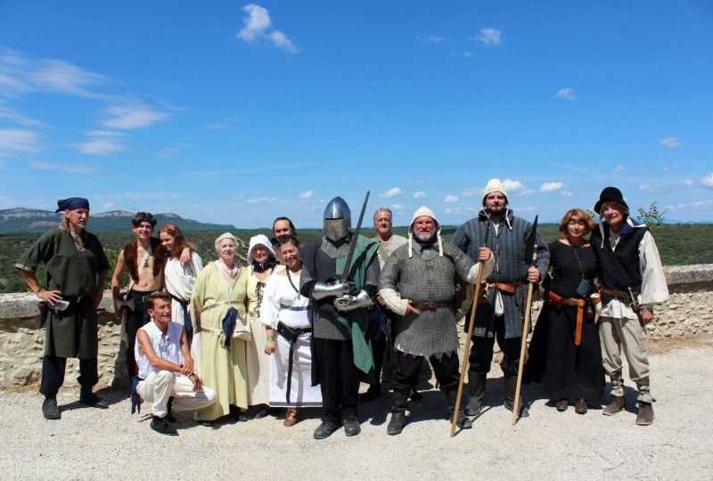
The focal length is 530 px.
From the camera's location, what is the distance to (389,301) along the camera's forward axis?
3.85 metres

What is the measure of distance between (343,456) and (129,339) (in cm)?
226

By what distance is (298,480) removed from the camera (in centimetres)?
329

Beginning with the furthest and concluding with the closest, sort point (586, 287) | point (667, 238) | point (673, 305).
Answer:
point (667, 238) → point (673, 305) → point (586, 287)

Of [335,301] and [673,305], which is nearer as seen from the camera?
[335,301]

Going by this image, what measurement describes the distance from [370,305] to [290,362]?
0.88 m

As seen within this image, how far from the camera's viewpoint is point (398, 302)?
12.6ft

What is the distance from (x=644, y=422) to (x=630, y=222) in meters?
1.53

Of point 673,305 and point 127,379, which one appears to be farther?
point 673,305

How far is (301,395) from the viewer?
14.2 ft

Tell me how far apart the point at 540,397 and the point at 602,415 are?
581 millimetres

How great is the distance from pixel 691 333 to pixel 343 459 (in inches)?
202

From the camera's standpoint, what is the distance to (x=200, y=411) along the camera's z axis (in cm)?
425

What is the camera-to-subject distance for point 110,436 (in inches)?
157

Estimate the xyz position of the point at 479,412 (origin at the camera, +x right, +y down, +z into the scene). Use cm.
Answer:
(99, 140, 432)

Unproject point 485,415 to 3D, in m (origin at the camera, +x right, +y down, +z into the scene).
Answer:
(1.04, 1.41, 4.30)

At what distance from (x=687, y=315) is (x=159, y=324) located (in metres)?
6.04

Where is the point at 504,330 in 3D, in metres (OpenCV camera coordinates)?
(1.16, 0.70, 4.19)

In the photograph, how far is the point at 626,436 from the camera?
381 cm

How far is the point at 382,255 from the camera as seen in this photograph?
4680mm

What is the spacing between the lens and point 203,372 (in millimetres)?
4285

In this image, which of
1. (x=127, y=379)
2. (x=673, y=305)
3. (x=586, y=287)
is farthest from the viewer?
(x=673, y=305)

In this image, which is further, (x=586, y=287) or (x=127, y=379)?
(x=127, y=379)
